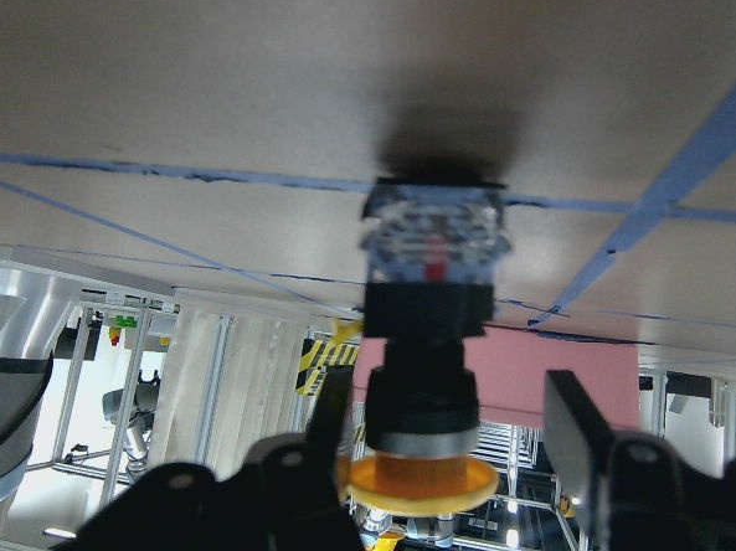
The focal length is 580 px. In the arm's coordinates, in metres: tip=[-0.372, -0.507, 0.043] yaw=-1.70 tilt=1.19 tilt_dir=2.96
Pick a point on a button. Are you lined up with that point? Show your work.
Button: at (428, 327)
Spot straight below the gripper: (473, 197)
Offset right in the picture: about -0.008 m
Offset up in the picture: about 0.016 m (as if seen from straight overhead; perspective puts the point's pixel below the landing spot)
Picture right, in the arm's axes = (cos(yaw), sin(yaw)) = (cos(-1.70), sin(-1.70)) = (-0.129, -0.992)
Picture up, in the arm's axes = (-sin(yaw), cos(yaw)) = (0.992, -0.129)
Move = offset right * picture right + offset up * picture up = -0.008 * (-0.129, -0.992) + 0.016 * (0.992, -0.129) = (0.017, 0.006) m
Goal = tip + move = (-0.372, -0.507) + (0.017, 0.006) = (-0.355, -0.501) m
Distance to move = sqrt(0.017^2 + 0.006^2) = 0.018 m
Lined up (within 0.02 m)? 0.018 < 0.02, so yes
